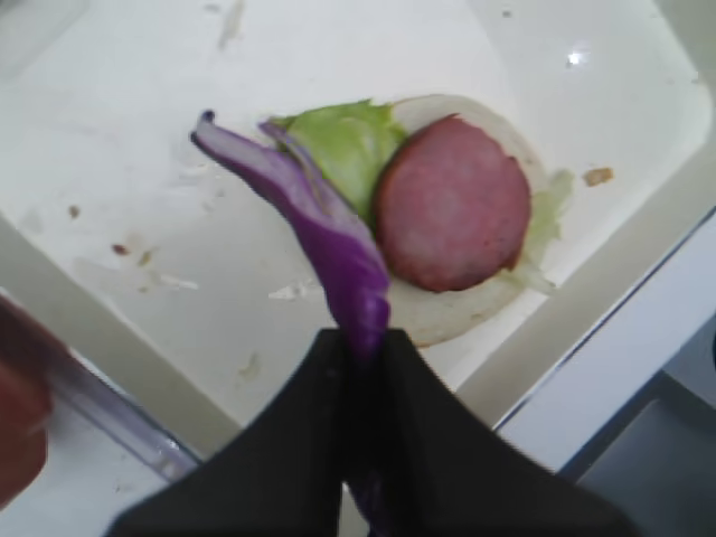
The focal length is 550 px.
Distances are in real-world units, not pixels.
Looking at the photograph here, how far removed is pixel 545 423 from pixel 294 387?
0.191m

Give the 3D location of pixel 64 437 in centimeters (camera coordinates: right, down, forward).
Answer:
(-10.8, 7.1, 20.2)

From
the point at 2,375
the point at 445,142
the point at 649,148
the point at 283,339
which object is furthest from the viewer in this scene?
the point at 649,148

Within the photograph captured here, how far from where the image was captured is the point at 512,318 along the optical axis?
233mm

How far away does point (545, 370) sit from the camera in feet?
0.705

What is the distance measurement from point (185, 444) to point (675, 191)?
21.7cm

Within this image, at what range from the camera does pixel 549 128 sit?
22.2cm

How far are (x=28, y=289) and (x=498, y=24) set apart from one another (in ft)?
0.621

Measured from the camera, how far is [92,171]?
0.189 meters

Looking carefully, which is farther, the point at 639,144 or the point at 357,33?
the point at 639,144

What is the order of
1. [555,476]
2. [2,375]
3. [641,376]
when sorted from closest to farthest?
[555,476]
[2,375]
[641,376]

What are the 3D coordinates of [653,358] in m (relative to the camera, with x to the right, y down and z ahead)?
(0.136, 0.053, 0.255)

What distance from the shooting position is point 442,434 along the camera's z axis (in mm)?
75

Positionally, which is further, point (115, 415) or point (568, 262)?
point (568, 262)

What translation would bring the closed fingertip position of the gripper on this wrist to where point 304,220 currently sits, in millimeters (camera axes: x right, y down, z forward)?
(-12, -32, -8)

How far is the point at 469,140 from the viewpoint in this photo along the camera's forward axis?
0.623 ft

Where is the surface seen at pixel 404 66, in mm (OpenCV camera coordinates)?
(17, -66, 205)

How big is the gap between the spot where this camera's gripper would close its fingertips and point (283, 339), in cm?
9.7

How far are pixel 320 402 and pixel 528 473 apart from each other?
0.033 m

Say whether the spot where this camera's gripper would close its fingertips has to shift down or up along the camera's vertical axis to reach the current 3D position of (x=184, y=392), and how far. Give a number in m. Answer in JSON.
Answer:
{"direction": "down", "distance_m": 0.027}

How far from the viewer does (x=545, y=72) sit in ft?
0.713

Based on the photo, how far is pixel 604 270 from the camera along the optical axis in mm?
228

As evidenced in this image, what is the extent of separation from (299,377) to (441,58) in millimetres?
152

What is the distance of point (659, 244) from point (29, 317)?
228 mm

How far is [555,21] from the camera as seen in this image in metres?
0.215

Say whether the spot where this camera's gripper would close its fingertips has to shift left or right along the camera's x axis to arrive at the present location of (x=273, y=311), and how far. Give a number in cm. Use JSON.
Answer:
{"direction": "left", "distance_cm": 3.4}

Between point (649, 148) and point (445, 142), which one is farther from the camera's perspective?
point (649, 148)
